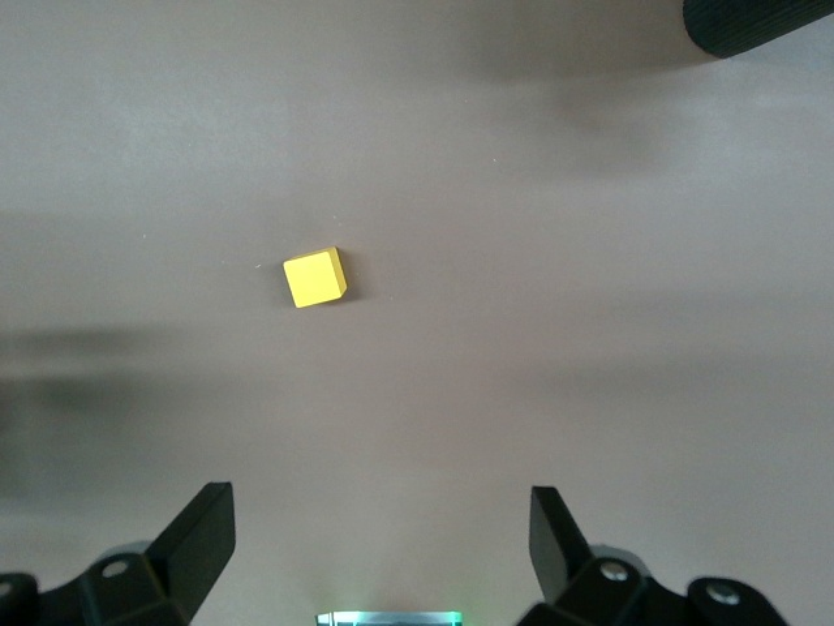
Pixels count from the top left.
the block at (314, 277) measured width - 2.3in.
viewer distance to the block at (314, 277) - 20.2in.
